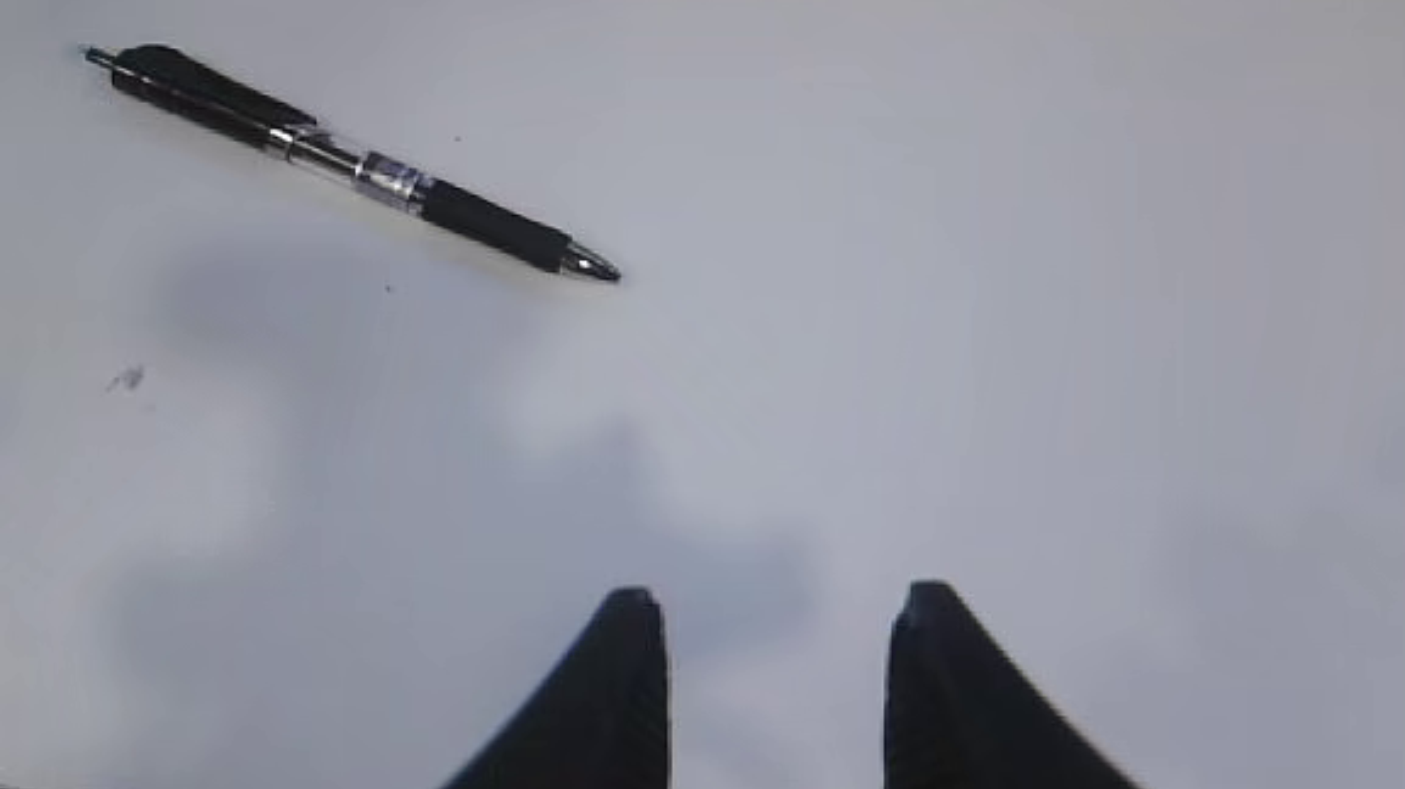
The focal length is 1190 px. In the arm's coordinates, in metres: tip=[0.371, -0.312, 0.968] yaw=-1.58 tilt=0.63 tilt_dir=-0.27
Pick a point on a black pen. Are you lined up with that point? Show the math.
Black pen: pixel (154, 74)
Spot straight below the gripper: (623, 603)
Gap right in the picture ≈ -0.120 m
Gap up in the picture ≈ 0.135 m
Picture right, in the arm's axes = (cos(yaw), sin(yaw)) = (cos(-1.58), sin(-1.58)) = (-0.009, -1.000)
Picture up, in the arm's axes = (-sin(yaw), cos(yaw)) = (1.000, -0.009)
Move = gap right × picture right + gap up × picture up = -0.120 × (-0.009, -1.000) + 0.135 × (1.000, -0.009) = (0.136, 0.119) m
New position = tip + move = (0.371, -0.312) + (0.136, 0.119) = (0.507, -0.193) m
Distance to move = √(0.136² + 0.119²) = 0.181 m
Lined up (within 0.02 m)? 0.181 ≥ 0.02, so no
